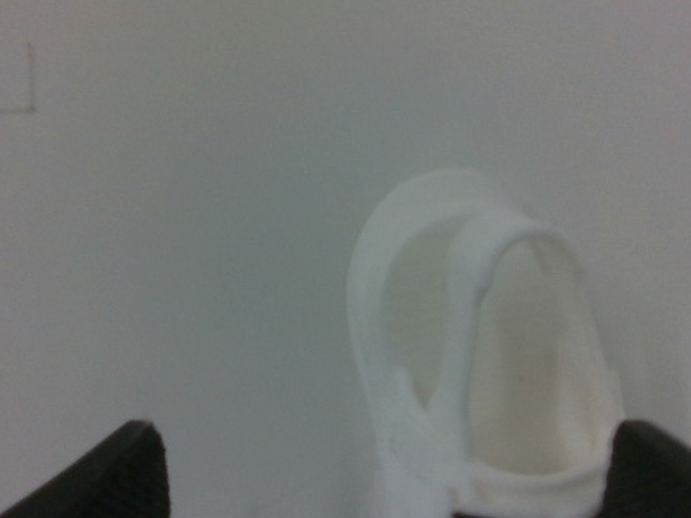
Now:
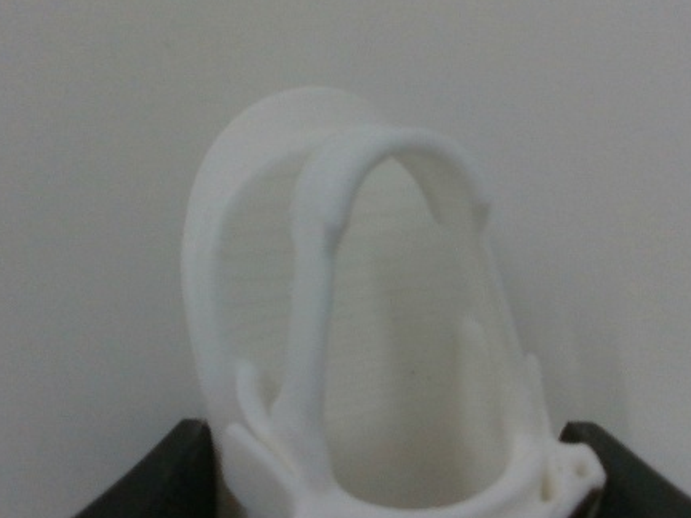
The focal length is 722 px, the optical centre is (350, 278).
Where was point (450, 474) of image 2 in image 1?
[534, 450]
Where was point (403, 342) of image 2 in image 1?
[502, 348]
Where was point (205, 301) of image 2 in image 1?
[359, 311]
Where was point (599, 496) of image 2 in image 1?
on the gripper
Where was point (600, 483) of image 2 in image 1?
on the gripper
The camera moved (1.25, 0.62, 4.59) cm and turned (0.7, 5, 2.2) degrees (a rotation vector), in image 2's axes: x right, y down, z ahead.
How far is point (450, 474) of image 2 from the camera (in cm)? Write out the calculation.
Same point in image 1: (534, 450)
Lens distortion: small
Without the rotation = (534, 450) rotated by (-0.7, -5, -2.2) degrees = (475, 450)
Disparity in x = 475 − 450 = 25 px
Pixels from centre = 475 − 350 = 125 px
Depth = (focal length × move right − pixels from centre × move ahead) / disparity = (722 × 1.25 − 125 × 4.59) / 25 = (902.5 − 573.75) / 25 = 328.75 / 25 = 13.2 cm
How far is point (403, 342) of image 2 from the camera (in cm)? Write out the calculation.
Same point in image 1: (502, 348)
Lens distortion: small
Without the rotation = (502, 348) rotated by (-0.7, -5, -2.2) degrees = (440, 351)
Disparity in x = 440 − 403 = 37 px
Pixels from centre = 440 − 350 = 90 px
Depth = (focal length × move right − pixels from centre × move ahead) / disparity = (722 × 1.25 − 90 × 4.59) / 37 = (902.5 − 413.1) / 37 = 489.4 / 37 = 13.2 cm
